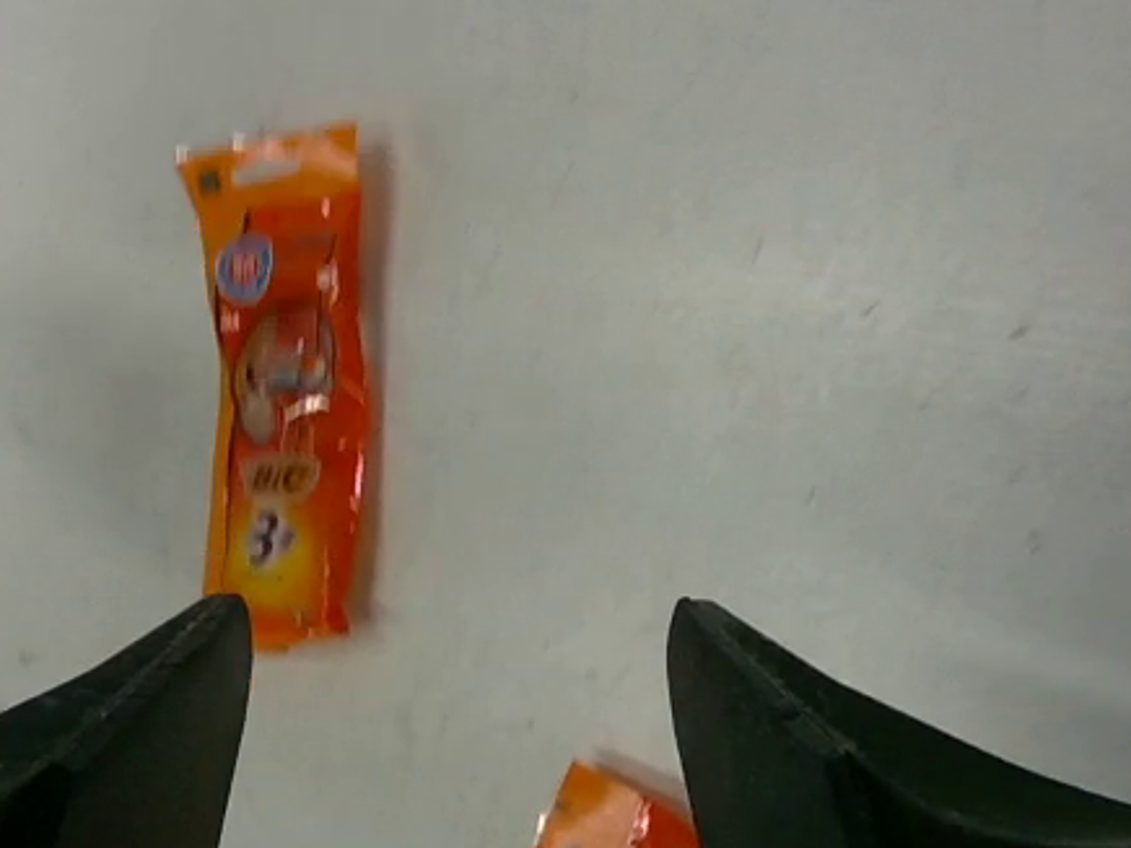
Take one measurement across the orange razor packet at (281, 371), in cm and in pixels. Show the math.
Actual size: about 17.6 cm
Opposite edges: (266, 135), (299, 640)
Size in the image = sqrt((299 - 266)^2 + (640 - 135)^2) = 506 px
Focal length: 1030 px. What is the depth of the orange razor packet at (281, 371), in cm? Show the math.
Distance = focal length * actual size / size in the image = 1030 * 17.6 / 506 = 35.8 cm
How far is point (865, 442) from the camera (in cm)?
26.6
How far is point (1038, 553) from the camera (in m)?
0.24
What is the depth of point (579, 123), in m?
0.32
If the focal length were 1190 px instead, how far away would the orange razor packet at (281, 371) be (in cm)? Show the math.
Distance = focal length * actual size / size in the image = 1190 * 17.6 / 506 = 41.4 cm
